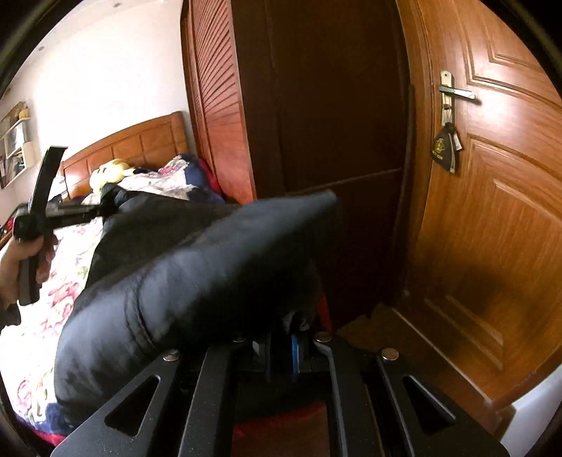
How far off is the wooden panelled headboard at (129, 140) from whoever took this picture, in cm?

146.7 centimeters

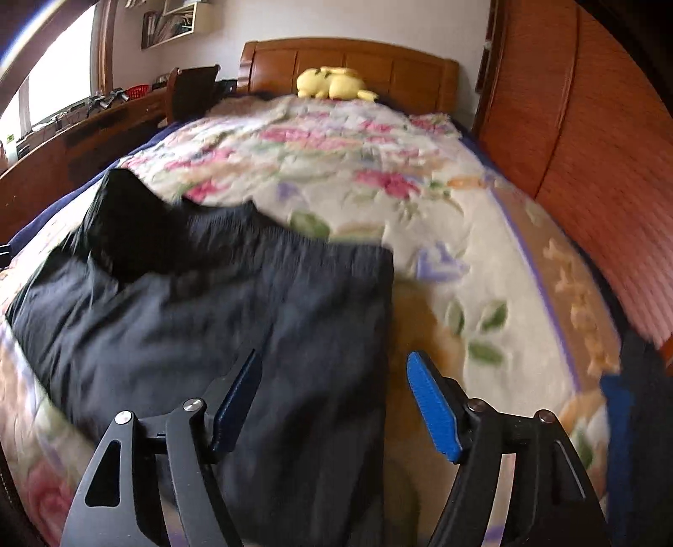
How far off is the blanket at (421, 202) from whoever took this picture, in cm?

46.8 centimeters

